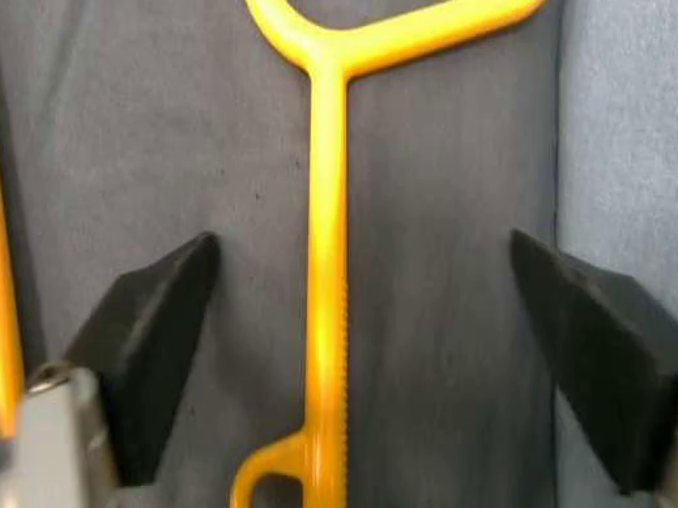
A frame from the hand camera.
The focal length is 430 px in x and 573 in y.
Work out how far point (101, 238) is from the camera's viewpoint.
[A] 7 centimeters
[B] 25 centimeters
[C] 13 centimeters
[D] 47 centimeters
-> C
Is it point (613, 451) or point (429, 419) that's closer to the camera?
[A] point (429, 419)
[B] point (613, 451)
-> B
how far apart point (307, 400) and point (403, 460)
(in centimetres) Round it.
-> 4 centimeters
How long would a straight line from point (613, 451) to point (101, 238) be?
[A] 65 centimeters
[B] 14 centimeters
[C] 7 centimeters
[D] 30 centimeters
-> B
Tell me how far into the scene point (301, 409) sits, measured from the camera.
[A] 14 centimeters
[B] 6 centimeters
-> A
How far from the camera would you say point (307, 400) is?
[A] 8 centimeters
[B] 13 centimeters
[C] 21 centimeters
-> B
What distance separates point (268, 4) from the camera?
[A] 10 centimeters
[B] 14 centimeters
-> B
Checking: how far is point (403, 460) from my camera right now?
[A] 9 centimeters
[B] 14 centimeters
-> B
